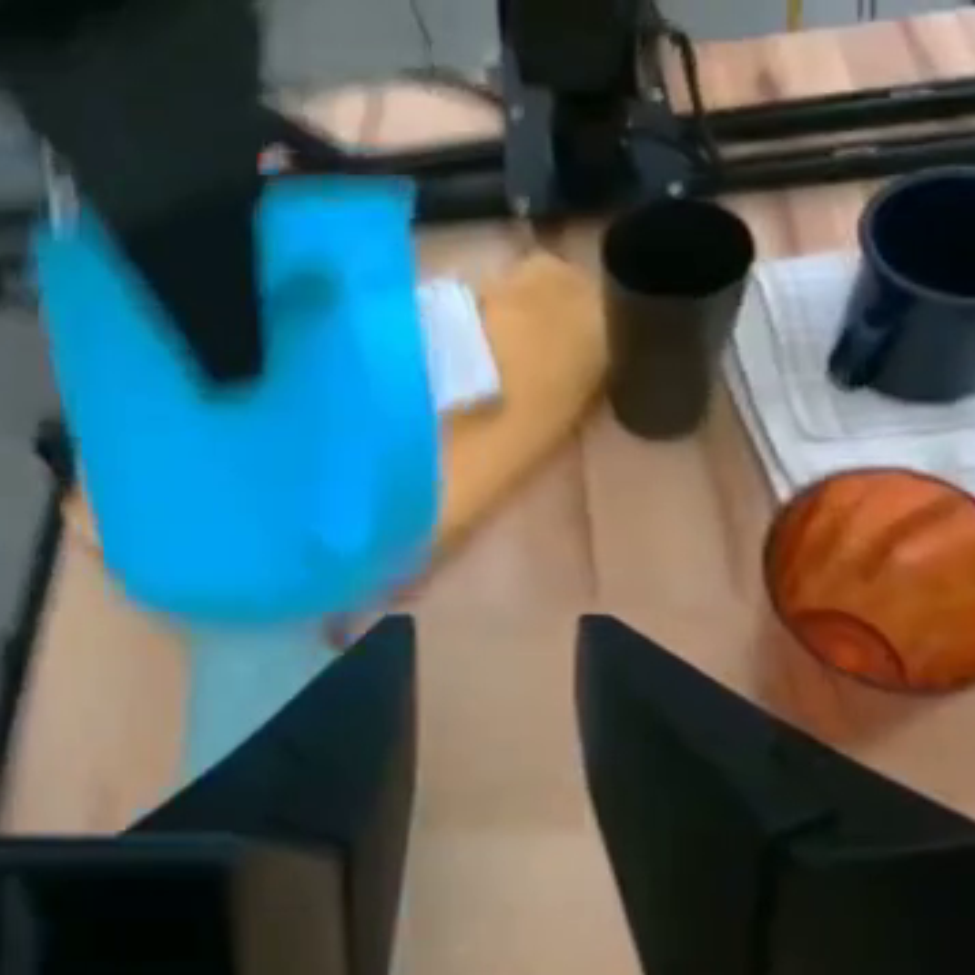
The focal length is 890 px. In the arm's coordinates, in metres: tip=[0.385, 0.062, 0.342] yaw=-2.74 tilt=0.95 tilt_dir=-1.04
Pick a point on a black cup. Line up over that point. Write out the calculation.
Black cup: at (678, 315)
Where the gripper would land: (575, 945)
Offset right in the image: about 0.075 m
Offset up in the image: about 0.267 m
Image right, in the arm's axes = (cos(yaw), sin(yaw)) = (cos(-2.74), sin(-2.74)) = (-0.920, -0.391)
Image up, in the arm's axes = (-sin(yaw), cos(yaw)) = (0.391, -0.920)
Move = offset right * image right + offset up * image up = 0.075 * (-0.920, -0.391) + 0.267 * (0.391, -0.920) = (0.035, -0.275) m
Target = tip + move = (0.385, 0.062) + (0.035, -0.275) = (0.420, -0.213) m
Length of the move = sqrt(0.035^2 + (-0.275)^2) = 0.277 m
Already lined up (within 0.02 m)? 0.277 >= 0.02, so no
